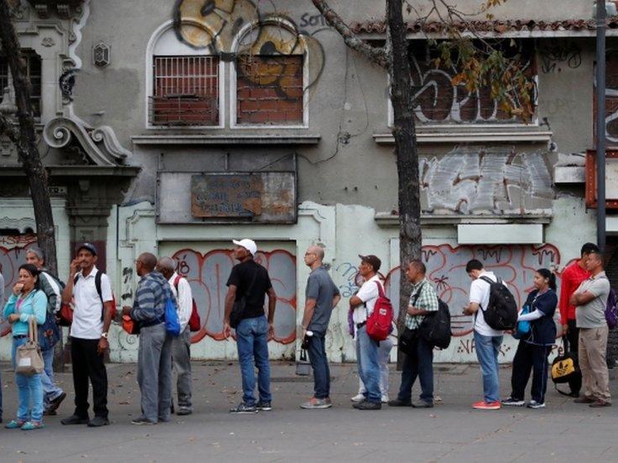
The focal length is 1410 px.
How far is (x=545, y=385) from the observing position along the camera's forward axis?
50.9 ft

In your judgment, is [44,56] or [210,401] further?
[44,56]

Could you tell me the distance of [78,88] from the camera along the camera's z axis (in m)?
23.1

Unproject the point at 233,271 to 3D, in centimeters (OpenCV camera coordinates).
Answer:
(-81, 44, 1513)

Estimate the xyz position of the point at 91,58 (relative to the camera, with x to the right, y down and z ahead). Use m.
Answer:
(-3.56, -2.84, 23.15)

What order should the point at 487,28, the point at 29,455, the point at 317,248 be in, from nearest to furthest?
the point at 29,455
the point at 317,248
the point at 487,28

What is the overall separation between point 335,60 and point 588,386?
8.66 metres

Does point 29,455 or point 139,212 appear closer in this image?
point 29,455

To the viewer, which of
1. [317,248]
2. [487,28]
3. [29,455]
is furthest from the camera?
[487,28]

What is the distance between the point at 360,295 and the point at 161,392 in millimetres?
2442

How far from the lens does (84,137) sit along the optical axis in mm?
22671

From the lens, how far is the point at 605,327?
15.7 meters

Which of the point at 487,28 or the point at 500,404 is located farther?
the point at 487,28

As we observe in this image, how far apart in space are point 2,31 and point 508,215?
830cm

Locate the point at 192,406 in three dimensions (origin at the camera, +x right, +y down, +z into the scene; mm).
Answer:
(-1307, 1963, 15770)

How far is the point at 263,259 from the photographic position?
22.9m

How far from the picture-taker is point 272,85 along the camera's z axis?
22.9 metres

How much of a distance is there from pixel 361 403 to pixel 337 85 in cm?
848

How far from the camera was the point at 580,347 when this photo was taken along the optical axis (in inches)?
623

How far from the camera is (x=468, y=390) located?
1800 cm

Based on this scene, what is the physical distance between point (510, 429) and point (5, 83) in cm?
1303

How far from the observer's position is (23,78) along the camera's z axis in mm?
19679

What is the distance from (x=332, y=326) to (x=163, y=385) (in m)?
8.65
